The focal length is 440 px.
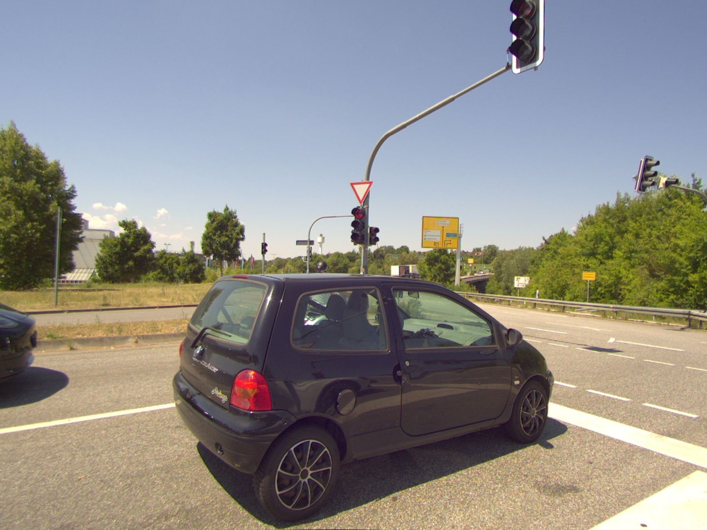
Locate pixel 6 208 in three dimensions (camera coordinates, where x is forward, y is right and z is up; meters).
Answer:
(20.76, -17.06, 2.68)

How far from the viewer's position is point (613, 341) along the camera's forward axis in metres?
10.8

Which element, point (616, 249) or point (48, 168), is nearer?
point (48, 168)

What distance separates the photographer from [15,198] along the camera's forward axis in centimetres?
2133

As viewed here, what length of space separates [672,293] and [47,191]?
37.5 metres

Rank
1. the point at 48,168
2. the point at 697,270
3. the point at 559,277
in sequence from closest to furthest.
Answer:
the point at 48,168 < the point at 697,270 < the point at 559,277

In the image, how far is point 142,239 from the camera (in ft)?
134

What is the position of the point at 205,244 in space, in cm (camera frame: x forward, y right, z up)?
(4321, -1489, 201)

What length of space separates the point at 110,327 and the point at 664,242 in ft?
115

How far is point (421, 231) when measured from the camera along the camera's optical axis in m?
50.1

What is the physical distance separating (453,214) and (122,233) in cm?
3449

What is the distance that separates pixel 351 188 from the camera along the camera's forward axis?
14350 millimetres

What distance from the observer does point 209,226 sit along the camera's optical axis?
43.7 meters

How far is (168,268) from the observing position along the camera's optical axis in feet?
206

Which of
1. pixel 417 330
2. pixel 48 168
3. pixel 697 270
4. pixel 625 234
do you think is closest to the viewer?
pixel 417 330

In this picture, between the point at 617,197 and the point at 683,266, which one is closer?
the point at 683,266

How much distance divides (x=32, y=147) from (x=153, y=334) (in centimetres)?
2081

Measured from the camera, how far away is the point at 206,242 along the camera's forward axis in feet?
144

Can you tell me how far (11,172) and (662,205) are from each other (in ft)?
136

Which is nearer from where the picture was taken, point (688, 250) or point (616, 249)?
point (688, 250)

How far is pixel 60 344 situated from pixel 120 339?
914 millimetres

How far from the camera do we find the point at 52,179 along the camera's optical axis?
2283 cm

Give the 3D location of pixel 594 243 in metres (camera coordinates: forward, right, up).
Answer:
(42.23, 22.78, 1.97)
